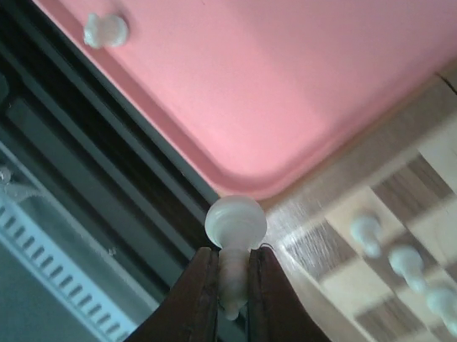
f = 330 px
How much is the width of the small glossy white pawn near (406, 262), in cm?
1.4 cm

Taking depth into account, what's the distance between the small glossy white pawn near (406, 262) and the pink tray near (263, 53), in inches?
5.4 in

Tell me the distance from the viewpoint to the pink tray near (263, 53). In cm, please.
18.4 cm

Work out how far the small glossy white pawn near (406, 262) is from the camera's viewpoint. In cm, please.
17.4 cm

